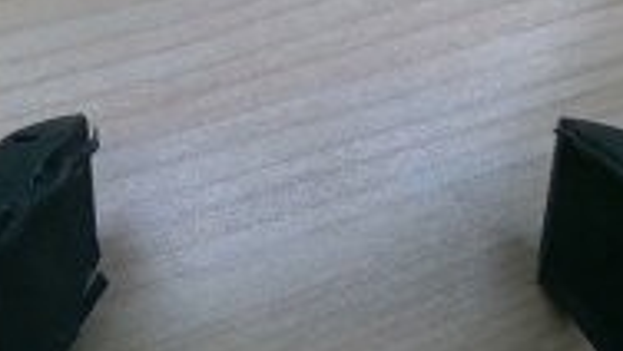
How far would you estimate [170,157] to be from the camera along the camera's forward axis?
0.371ft

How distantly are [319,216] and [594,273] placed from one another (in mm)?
40

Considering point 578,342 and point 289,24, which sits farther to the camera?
point 289,24

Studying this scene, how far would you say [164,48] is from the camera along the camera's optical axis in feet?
0.401

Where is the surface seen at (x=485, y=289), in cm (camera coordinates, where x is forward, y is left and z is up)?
(10.8, -2.5, -1.6)

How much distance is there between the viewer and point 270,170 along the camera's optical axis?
0.114 metres

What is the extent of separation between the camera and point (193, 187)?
0.111 m

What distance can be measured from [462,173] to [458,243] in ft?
0.039

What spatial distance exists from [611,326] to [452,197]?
0.116 feet

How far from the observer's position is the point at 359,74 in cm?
12.3

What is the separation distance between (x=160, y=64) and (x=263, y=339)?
0.162 ft

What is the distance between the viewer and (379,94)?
12.1 centimetres

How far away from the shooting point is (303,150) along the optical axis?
0.379 ft

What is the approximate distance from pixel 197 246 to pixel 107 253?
1.3cm

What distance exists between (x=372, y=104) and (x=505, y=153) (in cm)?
2.2

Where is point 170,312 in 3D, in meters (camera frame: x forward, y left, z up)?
(0.103, 0.020, -0.020)

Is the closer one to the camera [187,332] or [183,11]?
[187,332]

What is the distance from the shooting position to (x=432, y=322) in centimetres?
10.5

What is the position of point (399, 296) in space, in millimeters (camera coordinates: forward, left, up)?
(106, -12, -17)

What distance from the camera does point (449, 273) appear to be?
0.356 ft

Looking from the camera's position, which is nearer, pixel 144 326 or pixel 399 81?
pixel 144 326
